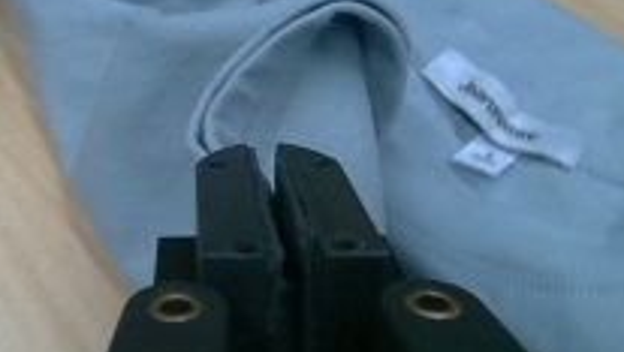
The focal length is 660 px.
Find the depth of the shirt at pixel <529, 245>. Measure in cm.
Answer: 20.1 cm
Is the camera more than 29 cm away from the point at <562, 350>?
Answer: no
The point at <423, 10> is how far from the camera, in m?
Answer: 0.232 m
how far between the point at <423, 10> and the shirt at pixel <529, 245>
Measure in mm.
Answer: 86 mm
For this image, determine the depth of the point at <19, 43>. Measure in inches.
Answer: 8.2 in
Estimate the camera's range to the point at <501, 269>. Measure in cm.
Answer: 19.7 cm
